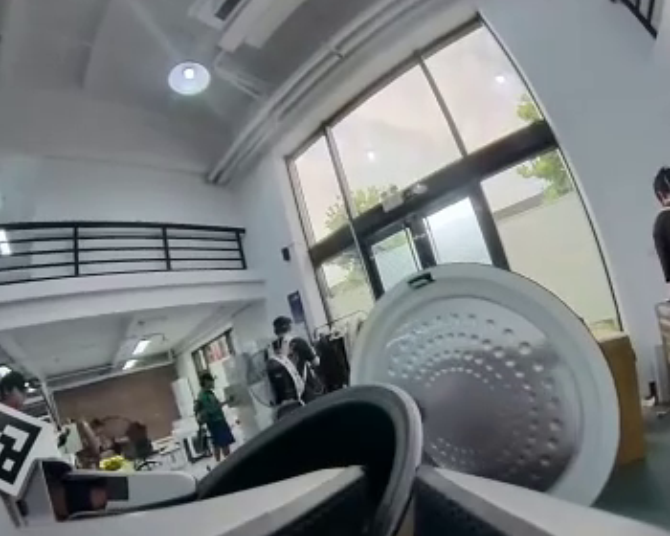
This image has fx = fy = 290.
The spot at pixel (437, 245) — depth in metres? Format: JSON
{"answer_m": 3.16}
Compute the depth of the lid @ (502, 370) in camera coordinates. Answer in metres. Format: JSON
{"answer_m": 0.20}
Depth-wise, which is further back, the spot at pixel (267, 312) or the spot at pixel (580, 104)? Format: JSON
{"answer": "spot at pixel (267, 312)"}
So how far away from us is the spot at pixel (165, 402) in this picture in metres? Format: JSON
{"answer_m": 6.14}
